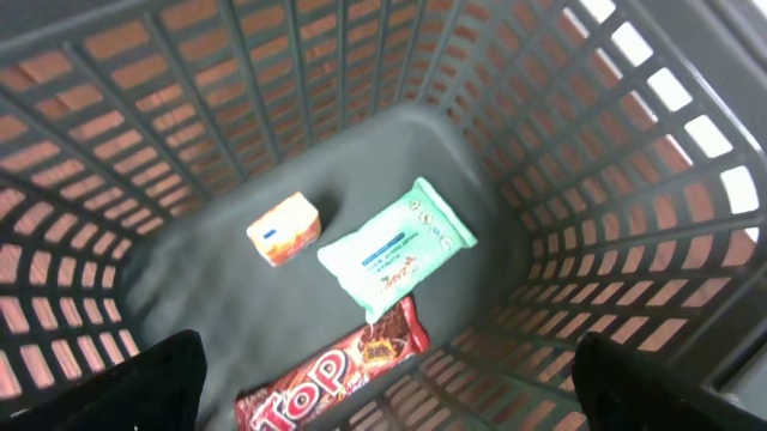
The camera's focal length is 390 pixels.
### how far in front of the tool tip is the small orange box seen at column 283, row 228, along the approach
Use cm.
around 20.1 cm

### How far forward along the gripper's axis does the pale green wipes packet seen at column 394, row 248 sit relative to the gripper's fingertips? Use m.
around 0.240 m

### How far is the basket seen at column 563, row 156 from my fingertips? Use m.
around 0.269 m

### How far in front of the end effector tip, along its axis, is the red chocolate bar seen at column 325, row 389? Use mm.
around 159 mm

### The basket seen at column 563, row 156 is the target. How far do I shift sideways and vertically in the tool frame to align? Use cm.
right: 14.2 cm, then down: 2.1 cm

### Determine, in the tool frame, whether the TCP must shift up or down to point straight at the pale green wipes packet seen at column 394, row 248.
down

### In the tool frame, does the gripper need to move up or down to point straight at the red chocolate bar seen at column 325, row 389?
down

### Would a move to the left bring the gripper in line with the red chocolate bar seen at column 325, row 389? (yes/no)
yes

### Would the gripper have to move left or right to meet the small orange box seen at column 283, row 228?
left

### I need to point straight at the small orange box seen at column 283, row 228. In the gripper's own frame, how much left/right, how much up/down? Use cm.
left: 8.0 cm, then down: 7.2 cm

